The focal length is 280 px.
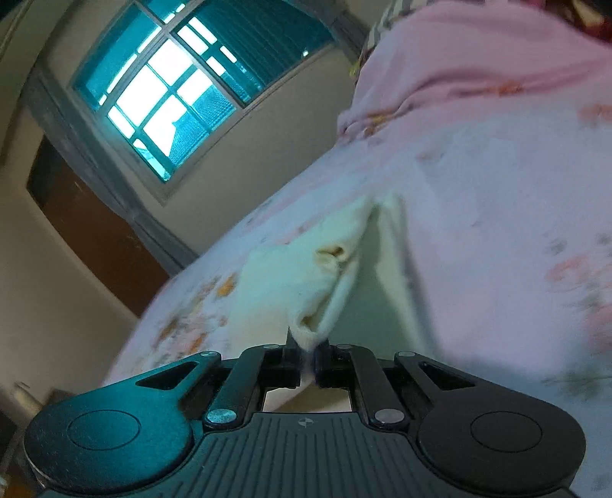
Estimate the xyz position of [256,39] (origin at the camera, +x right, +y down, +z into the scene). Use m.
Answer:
(-0.316, -1.397, 1.330)

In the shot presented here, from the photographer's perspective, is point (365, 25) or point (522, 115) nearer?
point (522, 115)

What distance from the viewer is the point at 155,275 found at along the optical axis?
2.103 m

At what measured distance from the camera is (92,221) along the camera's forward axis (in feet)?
6.199

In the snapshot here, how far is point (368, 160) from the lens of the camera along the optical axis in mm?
513

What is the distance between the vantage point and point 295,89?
56.32 inches

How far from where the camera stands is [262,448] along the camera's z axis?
47 millimetres

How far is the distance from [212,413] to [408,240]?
0.764 ft

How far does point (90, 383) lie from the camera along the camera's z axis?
1.727 meters

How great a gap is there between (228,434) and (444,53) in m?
0.533

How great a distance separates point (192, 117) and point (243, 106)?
38.0 centimetres

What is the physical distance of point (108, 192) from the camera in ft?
5.264

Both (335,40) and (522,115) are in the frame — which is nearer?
(522,115)

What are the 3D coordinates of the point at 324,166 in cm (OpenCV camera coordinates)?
(4.7, -27.7, 76.3)

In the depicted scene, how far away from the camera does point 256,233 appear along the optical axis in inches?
28.22

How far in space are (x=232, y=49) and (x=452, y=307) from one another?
75.67 inches

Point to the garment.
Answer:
(290, 276)

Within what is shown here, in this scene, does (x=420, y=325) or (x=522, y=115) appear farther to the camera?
(x=522, y=115)
